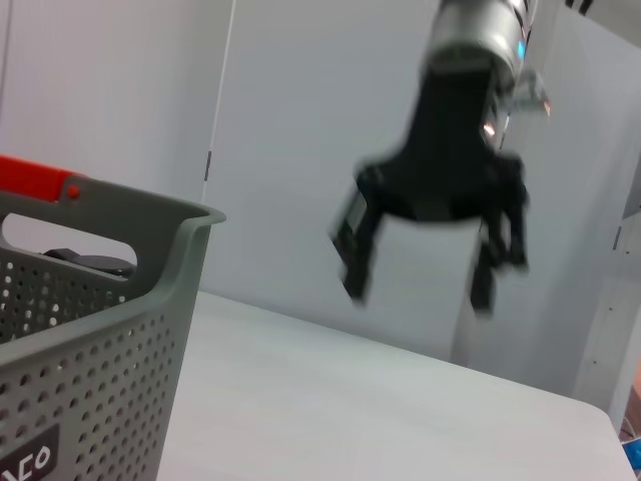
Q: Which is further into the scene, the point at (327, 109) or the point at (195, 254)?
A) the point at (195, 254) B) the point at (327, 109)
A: B
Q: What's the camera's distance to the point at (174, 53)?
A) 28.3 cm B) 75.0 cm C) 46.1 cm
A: B
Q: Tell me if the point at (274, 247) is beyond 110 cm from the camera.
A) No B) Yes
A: A
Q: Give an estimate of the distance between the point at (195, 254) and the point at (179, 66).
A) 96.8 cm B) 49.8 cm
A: B
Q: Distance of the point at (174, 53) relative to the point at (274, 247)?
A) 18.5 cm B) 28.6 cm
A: B
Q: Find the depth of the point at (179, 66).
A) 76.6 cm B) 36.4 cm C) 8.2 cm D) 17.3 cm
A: A
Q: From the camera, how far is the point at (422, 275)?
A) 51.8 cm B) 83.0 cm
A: B
